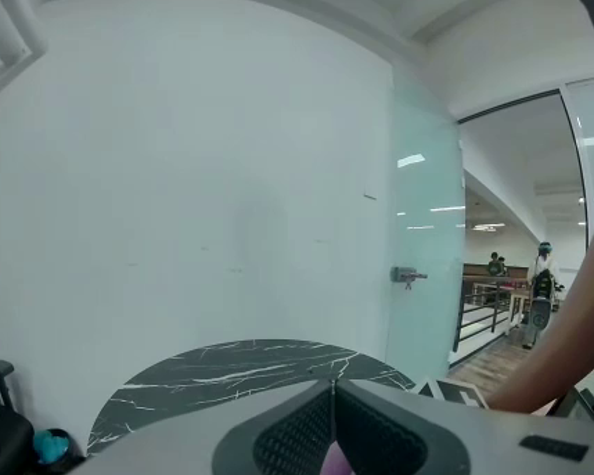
The spot at (456, 194) is how far from the camera? I need it in metres.
1.30

Out of the spot at (503, 238) and the spot at (414, 146), which one is the farther away?
spot at (503, 238)

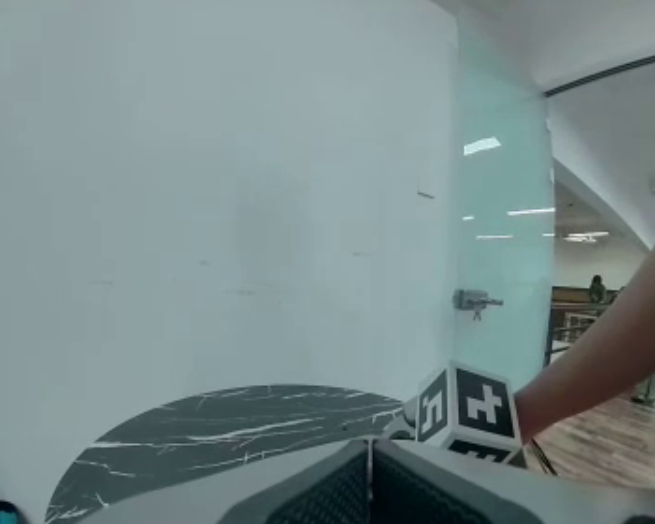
The spot at (481, 178) is how far from the camera? I need it in metres.
1.13

Out of the spot at (399, 326) and the spot at (109, 242), which one is the farther away?
spot at (399, 326)

